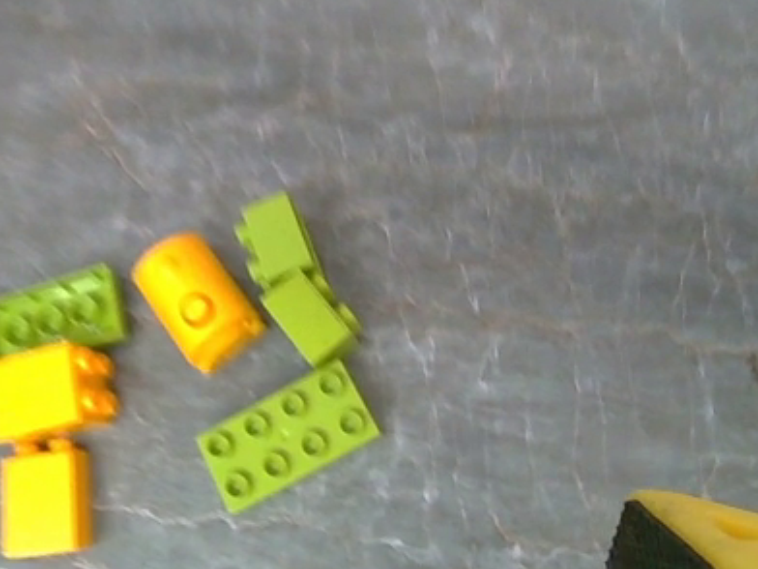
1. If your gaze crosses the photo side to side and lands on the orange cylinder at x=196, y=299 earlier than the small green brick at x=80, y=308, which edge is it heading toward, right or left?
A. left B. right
A. left
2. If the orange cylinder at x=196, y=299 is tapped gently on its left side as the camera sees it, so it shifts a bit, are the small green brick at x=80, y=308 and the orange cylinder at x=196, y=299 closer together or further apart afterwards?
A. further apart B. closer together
A. further apart
